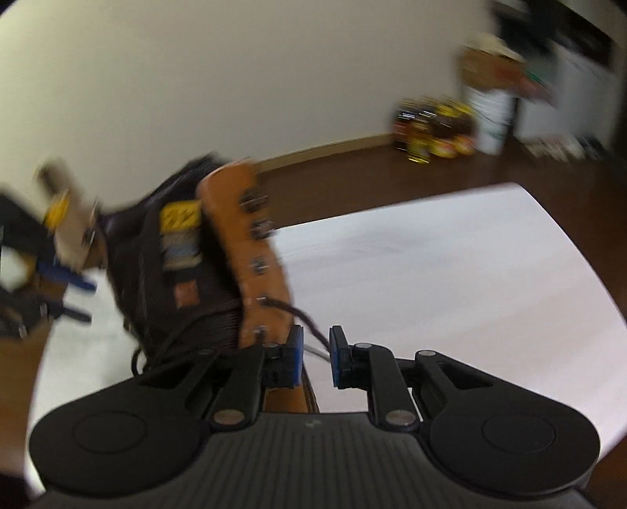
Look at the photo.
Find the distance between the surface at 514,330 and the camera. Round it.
The surface at 514,330 sits about 0.2 metres away.
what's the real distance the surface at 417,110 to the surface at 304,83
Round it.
I get 0.7 metres.
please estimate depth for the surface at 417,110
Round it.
I'd estimate 1.5 metres.
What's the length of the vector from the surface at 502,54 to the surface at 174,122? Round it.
Around 2.0 metres.
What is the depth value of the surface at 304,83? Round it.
Maybe 1.4 metres.
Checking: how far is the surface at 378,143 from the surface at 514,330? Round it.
roughly 1.8 metres
